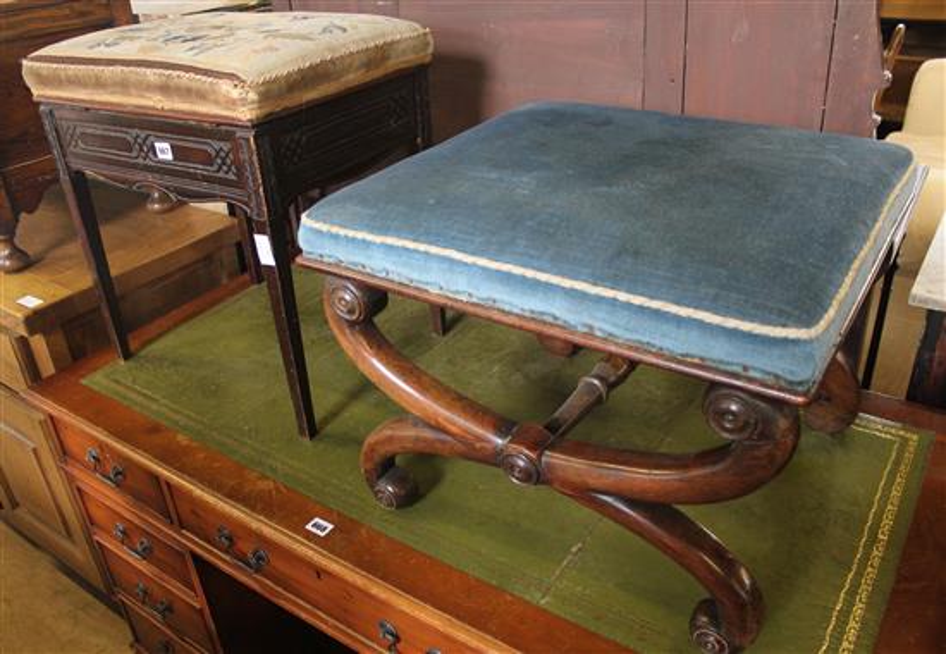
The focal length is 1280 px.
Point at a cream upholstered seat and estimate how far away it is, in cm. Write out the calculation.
Location: (226, 64)
Endpoints: (26, 78), (432, 47)
Size in pixels = sqrt((432 - 26)^2 + (78 - 47)^2) = 407 px
True size: about 47.4 cm
Depth = focal length * true size / size in pixels = 1280 * 47.4 / 407 = 149.1 cm
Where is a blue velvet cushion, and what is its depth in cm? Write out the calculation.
Location: (635, 233)
Endpoints: (310, 212), (883, 243)
Size in pixels = sqrt((883 - 310)^2 + (243 - 212)^2) = 574 px
True size: about 53.6 cm
Depth = focal length * true size / size in pixels = 1280 * 53.6 / 574 = 119.5 cm
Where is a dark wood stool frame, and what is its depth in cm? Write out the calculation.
Location: (239, 179)
Endpoints: (67, 200), (429, 141)
Size in pixels = sqrt((429 - 67)^2 + (200 - 141)^2) = 367 px
True size: about 44.1 cm
Depth = focal length * true size / size in pixels = 1280 * 44.1 / 367 = 153.8 cm
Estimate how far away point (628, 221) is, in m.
1.179
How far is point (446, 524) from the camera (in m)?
1.445
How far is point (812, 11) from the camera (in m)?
1.534
